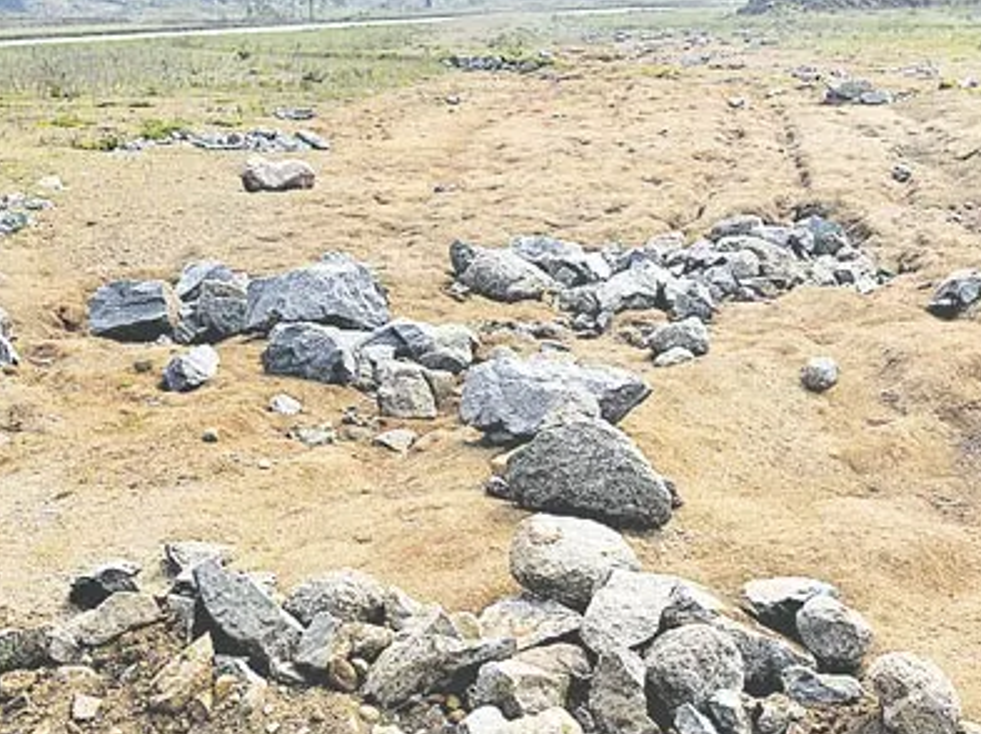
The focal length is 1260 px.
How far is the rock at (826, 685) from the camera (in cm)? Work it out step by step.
Opposite edges: (781, 681), (862, 696)
True size ≈ 38.2 cm
Size in pixels = √((862 − 781)² + (696 − 681)²) = 82 px
Depth = focal length × true size / size in pixels = 1260 × 38.2 / 82 = 587.0 cm
